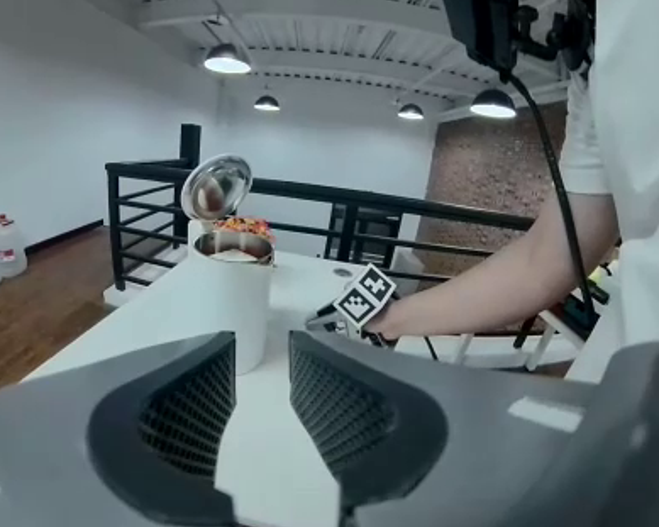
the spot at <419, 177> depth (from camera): 5.7 meters
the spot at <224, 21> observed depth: 1.7 meters
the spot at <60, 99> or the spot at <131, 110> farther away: the spot at <131, 110>
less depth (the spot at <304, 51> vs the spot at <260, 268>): the spot at <260, 268>
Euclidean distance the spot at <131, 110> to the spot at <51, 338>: 2.9 meters
